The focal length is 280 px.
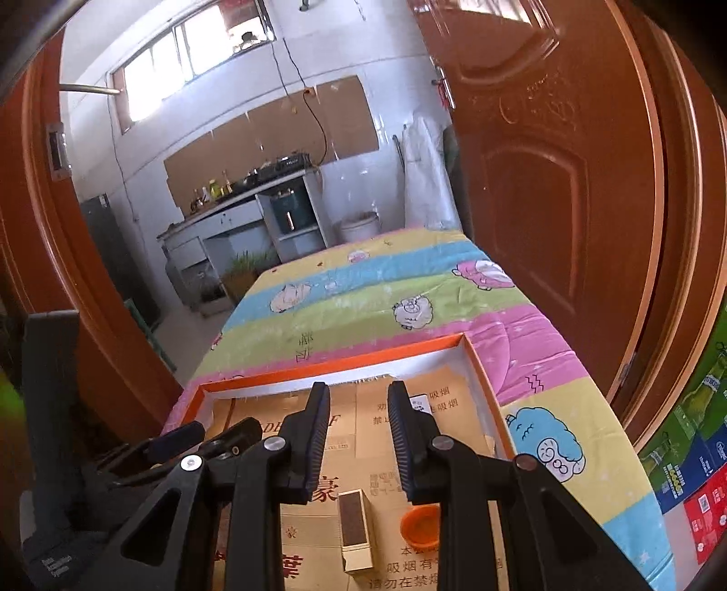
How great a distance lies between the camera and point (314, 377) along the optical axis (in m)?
0.271

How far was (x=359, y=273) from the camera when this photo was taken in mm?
494

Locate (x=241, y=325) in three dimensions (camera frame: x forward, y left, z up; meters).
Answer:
(0.469, 0.215, -0.015)

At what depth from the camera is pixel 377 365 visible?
0.260m

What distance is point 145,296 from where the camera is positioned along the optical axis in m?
2.161

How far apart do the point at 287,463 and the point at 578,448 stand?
20.6cm

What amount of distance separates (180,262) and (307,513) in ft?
6.885

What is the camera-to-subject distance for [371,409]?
239 mm

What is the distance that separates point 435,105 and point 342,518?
7.800ft

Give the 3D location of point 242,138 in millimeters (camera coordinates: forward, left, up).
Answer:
(1710, 932, 1406)

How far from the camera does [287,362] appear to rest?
1.106 ft

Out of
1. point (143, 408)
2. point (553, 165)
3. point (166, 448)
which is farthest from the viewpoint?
point (553, 165)

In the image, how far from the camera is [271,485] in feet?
0.197

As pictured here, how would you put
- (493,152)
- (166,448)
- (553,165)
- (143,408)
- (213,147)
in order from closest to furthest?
1. (166,448)
2. (143,408)
3. (553,165)
4. (493,152)
5. (213,147)

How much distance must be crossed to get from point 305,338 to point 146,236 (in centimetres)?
277.4

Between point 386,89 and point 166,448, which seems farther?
point 386,89

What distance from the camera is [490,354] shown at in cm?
25.2

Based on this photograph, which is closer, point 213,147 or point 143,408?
point 143,408

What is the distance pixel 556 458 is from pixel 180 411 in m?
0.426

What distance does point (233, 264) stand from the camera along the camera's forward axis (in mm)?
1930

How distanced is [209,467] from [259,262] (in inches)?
76.44

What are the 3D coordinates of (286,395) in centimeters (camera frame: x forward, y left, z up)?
(28.1, 8.0, -8.3)
